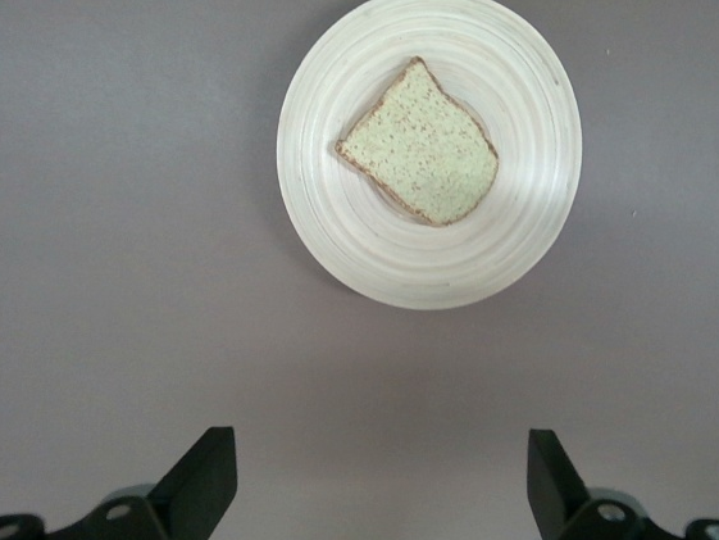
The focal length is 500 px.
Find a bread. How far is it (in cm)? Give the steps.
Position in the image: (418, 144)
Opposite edges: (377, 103), (481, 198)
Size in pixels = sqrt((481 - 377)^2 + (198 - 103)^2) = 141 px
Real size ≈ 13.8 cm
Depth = focal length * real size / size in pixels = 500 * 13.8 / 141 = 48.9 cm
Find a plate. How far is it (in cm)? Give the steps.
Position in the image: (490, 59)
Opposite edges: (277, 148), (581, 148)
Size in pixels = 581 - 277 = 304 px
Real size ≈ 29.7 cm
Depth = focal length * real size / size in pixels = 500 * 29.7 / 304 = 48.8 cm
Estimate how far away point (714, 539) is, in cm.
9.4
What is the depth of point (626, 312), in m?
0.606
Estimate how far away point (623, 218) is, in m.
0.577
